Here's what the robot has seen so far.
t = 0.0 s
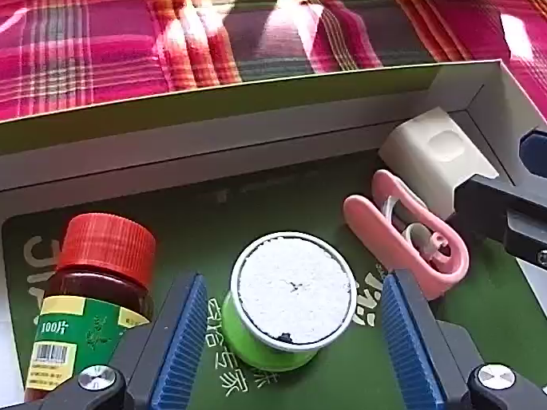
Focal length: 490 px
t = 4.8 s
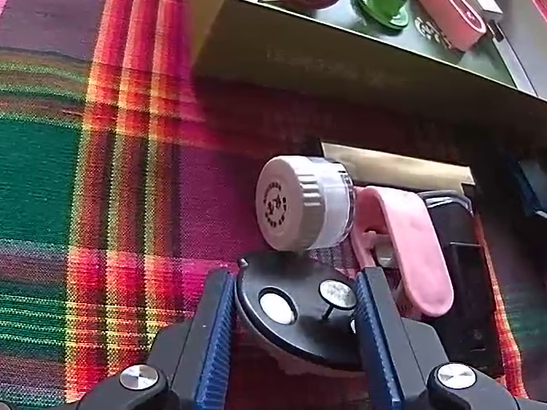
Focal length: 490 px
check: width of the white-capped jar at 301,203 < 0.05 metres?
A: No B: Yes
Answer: B: Yes
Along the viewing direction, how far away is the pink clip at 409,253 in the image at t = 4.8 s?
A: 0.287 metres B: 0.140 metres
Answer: B: 0.140 metres
